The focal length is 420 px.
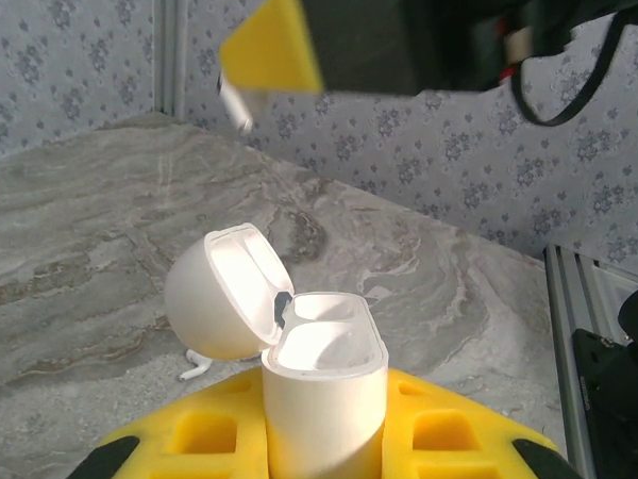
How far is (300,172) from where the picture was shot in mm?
678

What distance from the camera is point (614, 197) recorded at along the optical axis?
608 mm

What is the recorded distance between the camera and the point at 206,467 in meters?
0.056

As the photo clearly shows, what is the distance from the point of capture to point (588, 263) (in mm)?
643

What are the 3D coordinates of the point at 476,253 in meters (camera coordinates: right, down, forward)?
(0.225, 0.020, 0.594)

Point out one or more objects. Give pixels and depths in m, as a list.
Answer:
- charging case (322, 409): 0.062 m

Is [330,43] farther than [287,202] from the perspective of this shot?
No

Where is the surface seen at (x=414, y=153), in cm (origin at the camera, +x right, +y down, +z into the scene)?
(15.7, -14.2, 68.9)

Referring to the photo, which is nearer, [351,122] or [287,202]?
[287,202]

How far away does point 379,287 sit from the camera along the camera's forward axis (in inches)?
18.95

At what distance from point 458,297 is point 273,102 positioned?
1.528 ft

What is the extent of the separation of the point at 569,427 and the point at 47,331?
465 millimetres

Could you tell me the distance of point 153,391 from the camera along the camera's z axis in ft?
1.043

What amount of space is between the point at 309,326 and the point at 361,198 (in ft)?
1.943

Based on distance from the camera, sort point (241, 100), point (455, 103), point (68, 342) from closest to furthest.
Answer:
point (241, 100) < point (68, 342) < point (455, 103)

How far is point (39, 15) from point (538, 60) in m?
0.665

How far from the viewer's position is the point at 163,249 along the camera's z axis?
0.453 metres

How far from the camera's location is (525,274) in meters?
0.577
